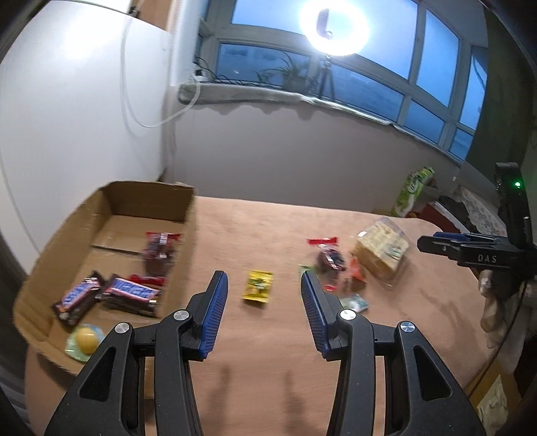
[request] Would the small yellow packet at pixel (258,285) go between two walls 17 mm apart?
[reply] No.
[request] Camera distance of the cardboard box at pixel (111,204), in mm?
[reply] I'd estimate 268 mm.
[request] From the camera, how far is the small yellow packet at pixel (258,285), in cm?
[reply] Approximately 23.1 cm.
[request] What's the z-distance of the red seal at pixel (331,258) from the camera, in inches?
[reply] About 10.1 in from the camera.
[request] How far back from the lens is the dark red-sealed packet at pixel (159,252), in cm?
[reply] It's roughly 20.3 cm from the lens.
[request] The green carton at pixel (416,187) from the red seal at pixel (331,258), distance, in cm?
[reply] 86.9 cm
